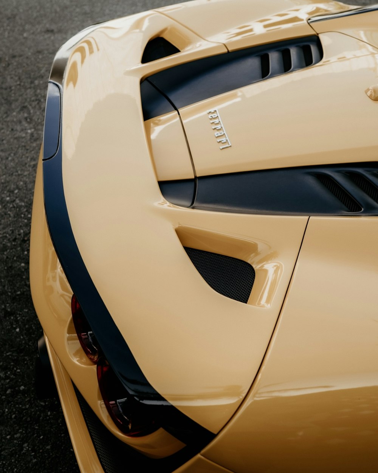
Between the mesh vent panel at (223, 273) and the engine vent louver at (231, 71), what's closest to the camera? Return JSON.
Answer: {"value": "mesh vent panel"}
